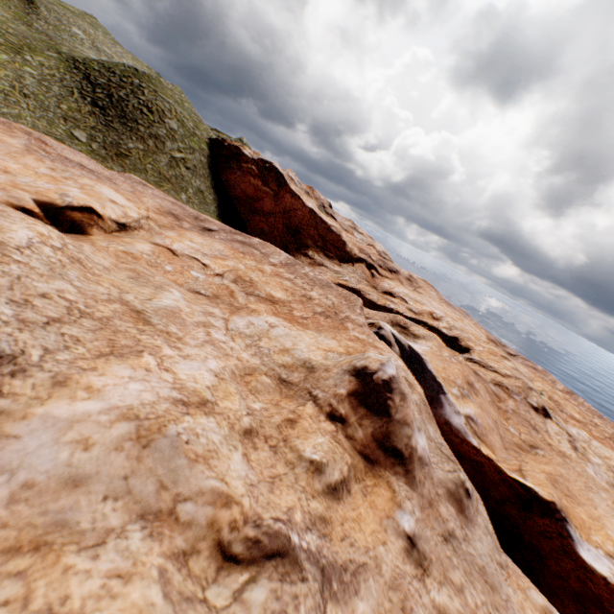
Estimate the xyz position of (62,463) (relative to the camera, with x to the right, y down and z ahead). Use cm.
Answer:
(-531, 341, 668)

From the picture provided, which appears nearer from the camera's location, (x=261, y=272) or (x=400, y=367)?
(x=400, y=367)

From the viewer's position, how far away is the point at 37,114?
86.1 ft

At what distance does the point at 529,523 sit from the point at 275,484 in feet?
56.4

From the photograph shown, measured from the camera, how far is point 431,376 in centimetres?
2109

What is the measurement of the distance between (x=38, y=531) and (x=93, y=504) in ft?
3.11

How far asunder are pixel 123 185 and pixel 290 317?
1721 centimetres

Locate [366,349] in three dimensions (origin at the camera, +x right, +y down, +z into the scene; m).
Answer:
(3.81, 2.72, 19.53)

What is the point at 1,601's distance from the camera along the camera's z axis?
4695 millimetres

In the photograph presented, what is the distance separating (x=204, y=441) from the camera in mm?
8836

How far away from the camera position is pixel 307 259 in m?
38.3

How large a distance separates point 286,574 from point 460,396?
17840mm

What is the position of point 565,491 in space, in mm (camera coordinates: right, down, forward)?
(17199, 12285, 20422)

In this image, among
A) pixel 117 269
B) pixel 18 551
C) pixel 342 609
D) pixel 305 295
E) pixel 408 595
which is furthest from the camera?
pixel 305 295

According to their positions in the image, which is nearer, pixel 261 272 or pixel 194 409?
pixel 194 409

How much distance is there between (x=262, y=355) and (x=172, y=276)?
7553mm

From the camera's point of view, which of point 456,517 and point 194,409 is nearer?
point 194,409

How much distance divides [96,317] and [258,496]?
26.9ft

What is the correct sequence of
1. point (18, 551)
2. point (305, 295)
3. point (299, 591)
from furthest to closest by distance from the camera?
point (305, 295)
point (299, 591)
point (18, 551)

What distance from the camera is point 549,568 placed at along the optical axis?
16.8m

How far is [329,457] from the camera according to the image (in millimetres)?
11148

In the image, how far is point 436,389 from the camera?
20.6 meters

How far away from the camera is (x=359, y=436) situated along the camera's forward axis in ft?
41.9
